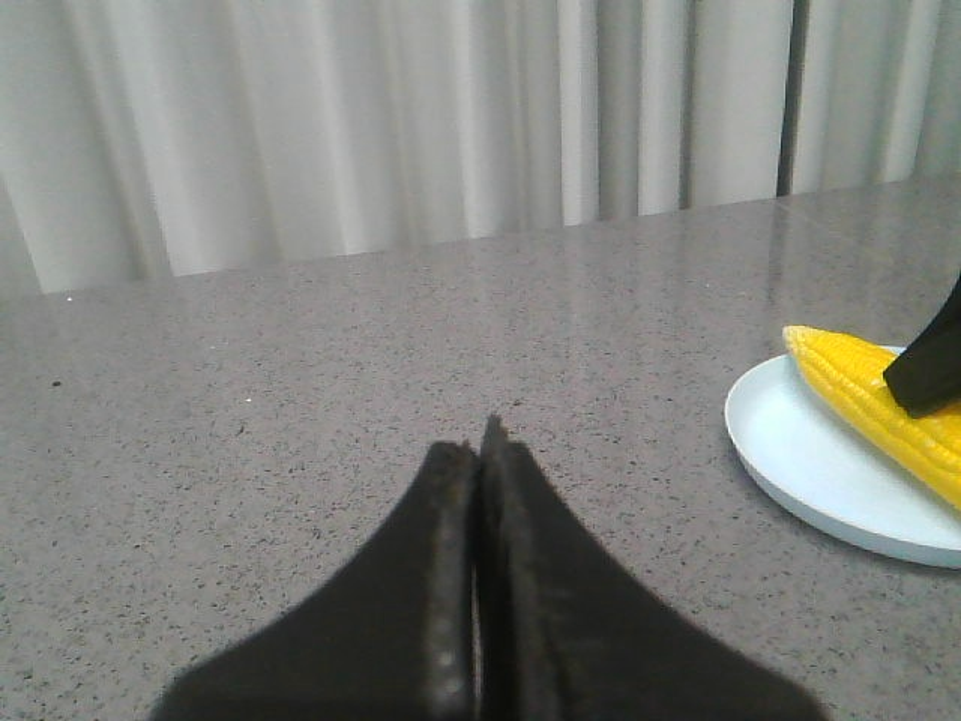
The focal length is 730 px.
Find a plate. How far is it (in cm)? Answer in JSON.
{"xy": [802, 454], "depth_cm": 40.4}
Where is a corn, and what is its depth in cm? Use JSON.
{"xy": [838, 364], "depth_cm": 41.1}
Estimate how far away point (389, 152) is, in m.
0.754
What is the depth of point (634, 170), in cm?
80.4
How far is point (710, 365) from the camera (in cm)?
50.3
